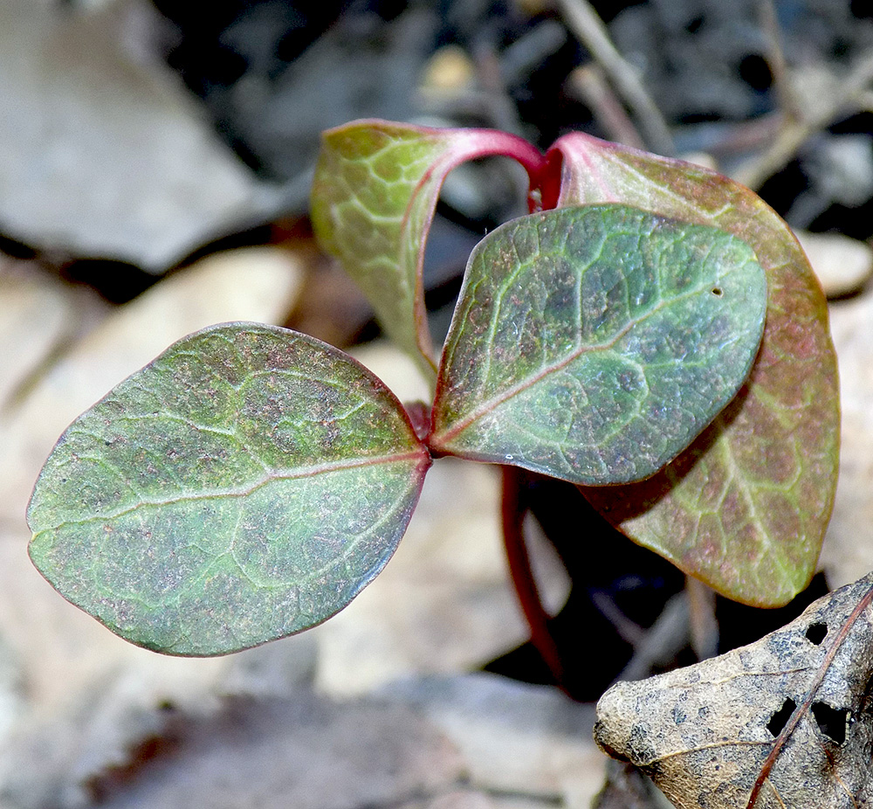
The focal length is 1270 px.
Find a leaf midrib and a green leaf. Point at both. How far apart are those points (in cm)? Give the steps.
Leaf midrib: at (243, 493), depth ≈ 7.0 cm
Green leaf: at (771, 421), depth ≈ 7.5 cm
Difference in the image plane ≈ 3.1 cm
Depth difference = 7.5 - 7.0 = 0.5 cm
Total distance = √(difference in the image plane² + depth difference²) = √(3.1² + 0.5²) = 3.1 cm
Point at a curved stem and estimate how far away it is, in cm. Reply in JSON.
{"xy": [525, 571], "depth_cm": 8.6}
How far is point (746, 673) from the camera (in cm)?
7.3
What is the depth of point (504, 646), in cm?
10.7
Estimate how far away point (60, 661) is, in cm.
11.5
